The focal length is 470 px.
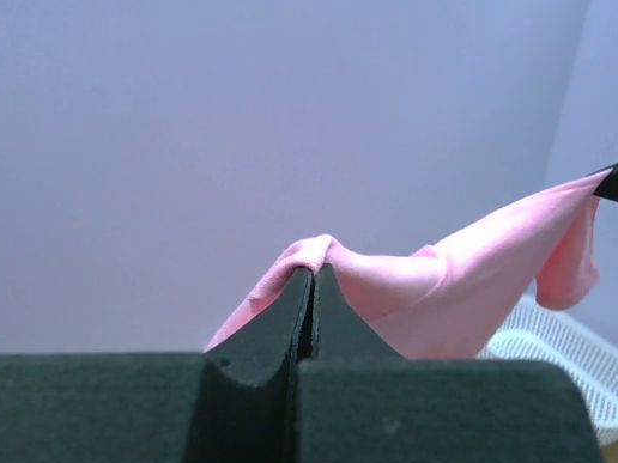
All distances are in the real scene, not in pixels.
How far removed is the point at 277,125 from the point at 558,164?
2.088 feet

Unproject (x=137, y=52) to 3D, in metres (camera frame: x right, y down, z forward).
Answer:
(-0.225, -0.236, 0.618)

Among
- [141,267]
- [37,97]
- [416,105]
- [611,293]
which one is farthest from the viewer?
[611,293]

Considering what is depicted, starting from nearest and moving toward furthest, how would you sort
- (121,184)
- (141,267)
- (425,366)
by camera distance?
(425,366), (121,184), (141,267)

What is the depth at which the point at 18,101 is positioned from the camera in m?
0.60

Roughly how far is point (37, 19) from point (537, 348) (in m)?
1.05

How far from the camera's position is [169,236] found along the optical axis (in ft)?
2.45

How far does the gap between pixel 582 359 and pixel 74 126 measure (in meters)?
1.01

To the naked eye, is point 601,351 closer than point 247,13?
No

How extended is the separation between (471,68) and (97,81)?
0.61 meters

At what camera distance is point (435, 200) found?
0.91 metres

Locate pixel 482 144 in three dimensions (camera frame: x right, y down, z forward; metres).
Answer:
(0.341, -0.172, 0.900)

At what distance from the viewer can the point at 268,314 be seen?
10.2 cm

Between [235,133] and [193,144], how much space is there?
0.210 feet

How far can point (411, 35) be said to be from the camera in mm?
748

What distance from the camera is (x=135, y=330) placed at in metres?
0.80

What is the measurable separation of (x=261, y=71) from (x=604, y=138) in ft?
2.21

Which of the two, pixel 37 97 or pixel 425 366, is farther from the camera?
pixel 37 97

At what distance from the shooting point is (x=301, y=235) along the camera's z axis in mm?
835

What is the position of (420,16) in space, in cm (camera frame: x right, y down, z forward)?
(18.2, -35.1, 73.9)

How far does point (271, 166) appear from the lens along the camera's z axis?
0.76 metres

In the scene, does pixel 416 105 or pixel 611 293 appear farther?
pixel 611 293

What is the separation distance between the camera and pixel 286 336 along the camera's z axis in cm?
8.9
